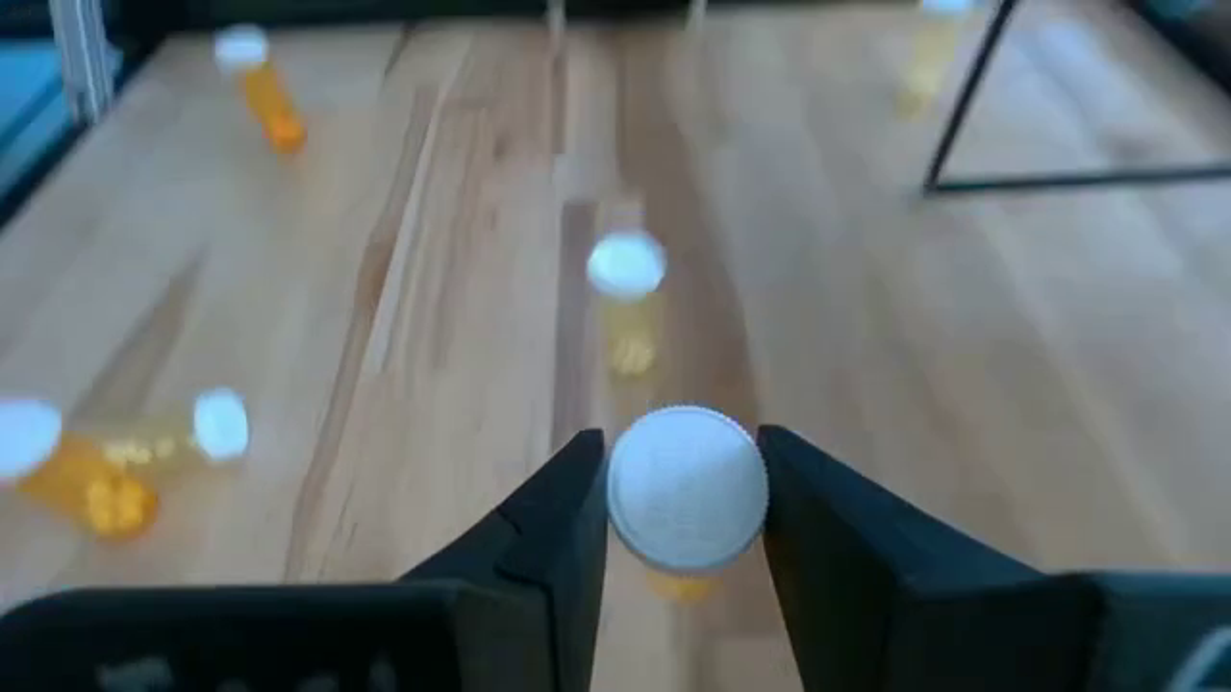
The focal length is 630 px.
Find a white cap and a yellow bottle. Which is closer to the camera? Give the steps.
White cap: pixel (685, 471), depth ≈ 9.6 cm
Yellow bottle: pixel (58, 469), depth ≈ 20.6 cm
Comparison: 9.6 < 20.6
Answer: white cap
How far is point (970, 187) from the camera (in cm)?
33.7
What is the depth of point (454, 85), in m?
0.422
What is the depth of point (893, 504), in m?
0.076
